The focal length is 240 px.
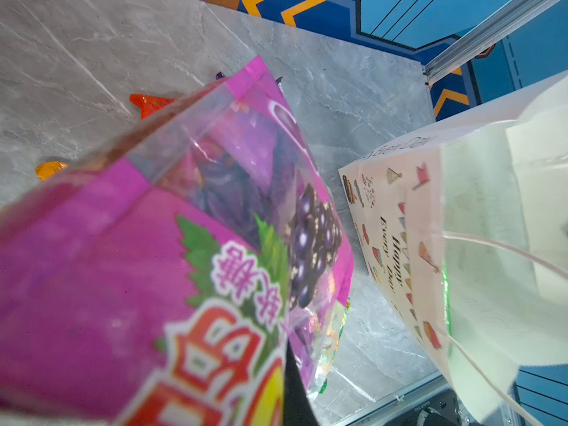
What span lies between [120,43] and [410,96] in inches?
25.43

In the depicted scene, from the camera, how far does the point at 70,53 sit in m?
0.315

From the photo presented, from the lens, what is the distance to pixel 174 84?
0.372 metres

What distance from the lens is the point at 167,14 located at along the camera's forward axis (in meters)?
0.384

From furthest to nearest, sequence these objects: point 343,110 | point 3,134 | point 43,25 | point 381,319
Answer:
point 343,110 > point 381,319 > point 43,25 > point 3,134

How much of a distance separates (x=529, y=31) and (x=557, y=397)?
0.754 metres

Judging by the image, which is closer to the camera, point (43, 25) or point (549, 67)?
point (43, 25)

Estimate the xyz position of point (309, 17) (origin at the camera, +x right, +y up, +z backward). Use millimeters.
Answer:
(52, 390, -505)

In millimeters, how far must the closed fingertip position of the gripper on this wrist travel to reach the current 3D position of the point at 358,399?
447

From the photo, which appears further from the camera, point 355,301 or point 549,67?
point 549,67

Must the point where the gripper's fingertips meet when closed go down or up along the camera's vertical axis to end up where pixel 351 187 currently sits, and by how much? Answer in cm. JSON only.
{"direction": "up", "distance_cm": 8.8}

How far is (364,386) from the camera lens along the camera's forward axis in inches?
17.45

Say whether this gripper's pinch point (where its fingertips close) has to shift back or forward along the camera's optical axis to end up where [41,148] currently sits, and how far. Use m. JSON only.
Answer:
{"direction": "forward", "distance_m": 0.193}

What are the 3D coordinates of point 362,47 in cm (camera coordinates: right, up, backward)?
(19.1, 37.6, -58.4)

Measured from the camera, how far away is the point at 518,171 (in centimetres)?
23.2

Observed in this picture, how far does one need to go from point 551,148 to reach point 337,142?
0.324 metres

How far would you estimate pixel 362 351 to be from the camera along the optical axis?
0.452 m

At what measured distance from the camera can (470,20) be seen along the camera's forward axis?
0.588m

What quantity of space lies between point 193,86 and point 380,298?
0.505 meters

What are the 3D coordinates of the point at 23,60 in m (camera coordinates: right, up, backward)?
(-0.340, 0.186, -0.292)

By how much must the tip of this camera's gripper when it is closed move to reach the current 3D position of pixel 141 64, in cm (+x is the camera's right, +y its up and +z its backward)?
(-21.5, 26.5, -26.0)

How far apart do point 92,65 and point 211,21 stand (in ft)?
0.693

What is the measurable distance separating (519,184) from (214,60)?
446 millimetres

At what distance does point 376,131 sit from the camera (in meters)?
0.559

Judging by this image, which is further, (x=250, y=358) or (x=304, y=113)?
(x=304, y=113)

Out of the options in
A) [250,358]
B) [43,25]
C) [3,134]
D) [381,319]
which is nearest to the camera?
[250,358]

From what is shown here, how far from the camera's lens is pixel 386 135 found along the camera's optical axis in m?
0.570
